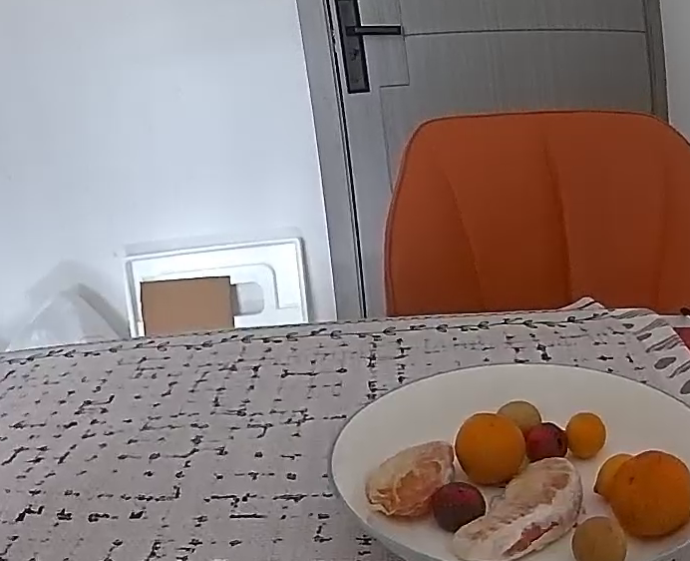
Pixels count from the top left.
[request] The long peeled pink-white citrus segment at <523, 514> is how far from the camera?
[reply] 1.1 ft.
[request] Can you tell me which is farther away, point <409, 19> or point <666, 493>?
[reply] Point <409, 19>.
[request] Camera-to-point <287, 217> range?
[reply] 6.2 ft.
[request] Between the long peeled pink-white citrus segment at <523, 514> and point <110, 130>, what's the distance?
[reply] 5.7 ft.
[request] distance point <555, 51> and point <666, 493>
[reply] 5.3 ft.
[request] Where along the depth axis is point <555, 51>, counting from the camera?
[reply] 5.7 ft.
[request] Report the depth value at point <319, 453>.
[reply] 1.5 ft.
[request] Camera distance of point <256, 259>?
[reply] 6.3 ft.
